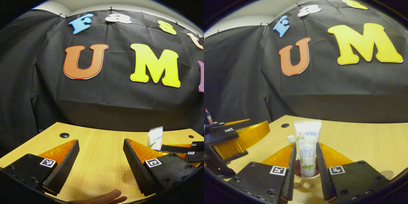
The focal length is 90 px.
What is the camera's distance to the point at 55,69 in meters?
0.496

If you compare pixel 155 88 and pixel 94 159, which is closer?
pixel 94 159

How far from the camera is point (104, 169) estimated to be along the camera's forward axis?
21.2cm

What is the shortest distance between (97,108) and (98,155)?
0.273m

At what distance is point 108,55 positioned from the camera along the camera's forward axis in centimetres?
47.9

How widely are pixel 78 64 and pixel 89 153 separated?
53.5cm

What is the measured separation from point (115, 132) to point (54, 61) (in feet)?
2.068

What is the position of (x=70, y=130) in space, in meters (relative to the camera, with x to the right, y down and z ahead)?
(-0.168, 0.171, 0.441)

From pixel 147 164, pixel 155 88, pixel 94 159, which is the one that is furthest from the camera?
pixel 155 88

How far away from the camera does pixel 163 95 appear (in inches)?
17.38

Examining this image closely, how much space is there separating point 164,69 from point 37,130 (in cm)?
99.6

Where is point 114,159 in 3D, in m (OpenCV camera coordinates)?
(0.042, 0.232, 0.259)

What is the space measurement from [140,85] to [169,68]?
25.1 cm

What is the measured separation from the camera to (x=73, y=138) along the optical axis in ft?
1.214

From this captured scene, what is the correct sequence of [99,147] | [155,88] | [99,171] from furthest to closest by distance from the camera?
[155,88], [99,147], [99,171]

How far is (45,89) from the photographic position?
50.4cm

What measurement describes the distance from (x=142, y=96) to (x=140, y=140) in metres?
0.265

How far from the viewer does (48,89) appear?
0.501m

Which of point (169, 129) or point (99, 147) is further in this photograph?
point (169, 129)

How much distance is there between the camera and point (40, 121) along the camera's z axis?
543 mm

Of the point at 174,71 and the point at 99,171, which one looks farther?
the point at 174,71

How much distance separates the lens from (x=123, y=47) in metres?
0.459

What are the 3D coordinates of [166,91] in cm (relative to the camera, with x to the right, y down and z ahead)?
(38.7, -7.6, 43.9)
